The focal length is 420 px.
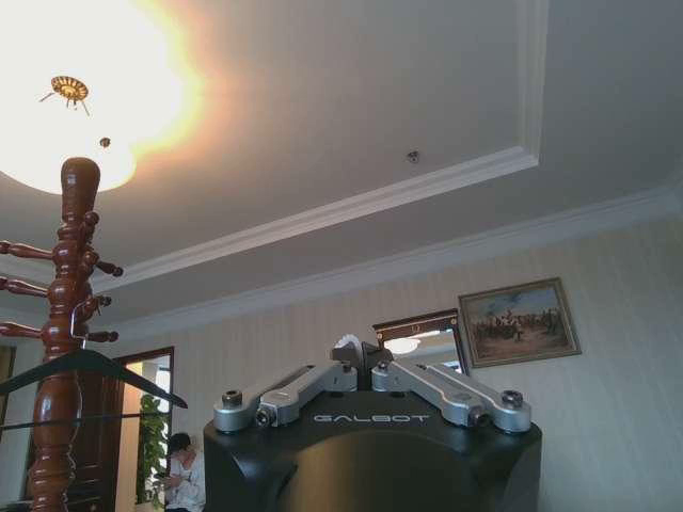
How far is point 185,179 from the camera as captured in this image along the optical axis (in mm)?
2670

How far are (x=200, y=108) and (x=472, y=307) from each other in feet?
8.514

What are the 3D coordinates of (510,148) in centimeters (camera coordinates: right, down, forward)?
(113.6, -71.7, 270.7)

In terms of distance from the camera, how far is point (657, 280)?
3.045 m

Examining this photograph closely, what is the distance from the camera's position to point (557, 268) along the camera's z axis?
3346 millimetres

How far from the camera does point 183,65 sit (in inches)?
73.07

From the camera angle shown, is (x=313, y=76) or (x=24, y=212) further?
(x=24, y=212)

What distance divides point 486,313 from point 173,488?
3.224m

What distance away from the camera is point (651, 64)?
1.966 metres

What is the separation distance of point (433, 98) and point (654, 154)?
1.670 meters

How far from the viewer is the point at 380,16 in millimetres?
1721

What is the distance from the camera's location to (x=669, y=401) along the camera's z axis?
281.3 centimetres

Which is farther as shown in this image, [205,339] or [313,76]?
[205,339]

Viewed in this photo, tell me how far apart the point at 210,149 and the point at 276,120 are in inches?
18.16

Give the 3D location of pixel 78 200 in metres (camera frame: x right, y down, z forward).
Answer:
(-0.614, -0.140, 0.987)

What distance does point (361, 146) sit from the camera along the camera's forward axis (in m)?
2.536

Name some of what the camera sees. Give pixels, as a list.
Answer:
- clothes hanger [91, 368]

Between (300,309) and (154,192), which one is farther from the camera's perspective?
(300,309)
